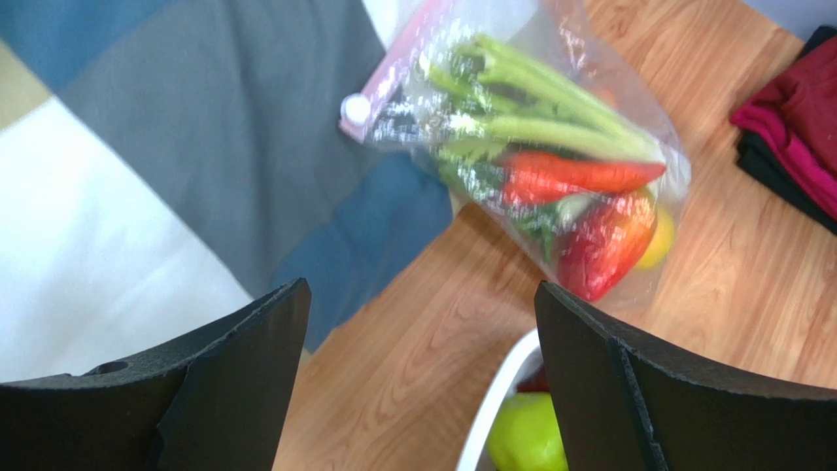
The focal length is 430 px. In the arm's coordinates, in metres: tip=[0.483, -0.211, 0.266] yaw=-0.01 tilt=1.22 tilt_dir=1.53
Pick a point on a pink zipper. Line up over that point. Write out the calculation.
Pink zipper: at (393, 69)
Going straight down, the gripper lands at: (401, 354)
Error right in the picture: about -0.015 m
Error up in the picture: about 0.156 m
Picture right, in the arm's axes = (cos(yaw), sin(yaw)) = (cos(-0.01), sin(-0.01)) = (1.000, -0.010)
Picture up, in the arm's axes = (-sin(yaw), cos(yaw)) = (0.010, 1.000)
Move = error right * picture right + error up * picture up = -0.015 * (1.000, -0.010) + 0.156 * (0.010, 1.000) = (-0.013, 0.156) m
Target = tip + move = (0.483, -0.211) + (-0.013, 0.156) = (0.470, -0.055) m
Distance to move = sqrt((-0.013)^2 + 0.156^2) = 0.157 m
Already lined up (within 0.02 m)? 0.157 >= 0.02, so no
